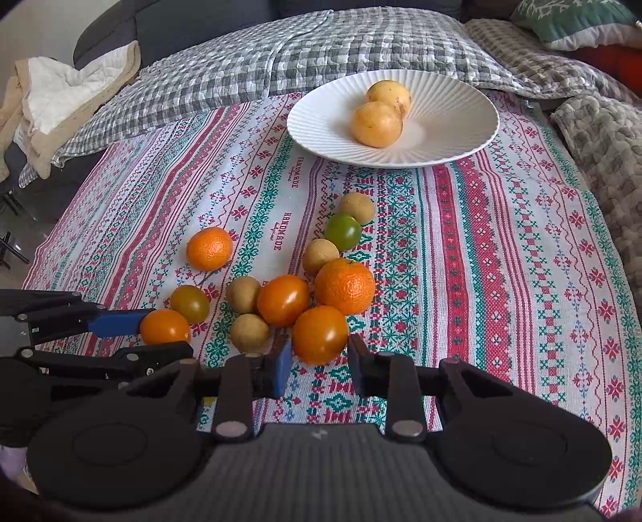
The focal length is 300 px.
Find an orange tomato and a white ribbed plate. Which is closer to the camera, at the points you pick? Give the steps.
Orange tomato: pixel (284, 298), depth ≈ 18.5 cm
White ribbed plate: pixel (451, 120), depth ≈ 25.6 cm
Comparison: 18.5 < 25.6
Answer: orange tomato
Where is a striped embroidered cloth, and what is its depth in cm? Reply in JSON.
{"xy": [493, 262], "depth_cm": 18.8}
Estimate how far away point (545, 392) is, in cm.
13.3
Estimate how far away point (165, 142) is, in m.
0.411
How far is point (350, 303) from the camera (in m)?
0.174
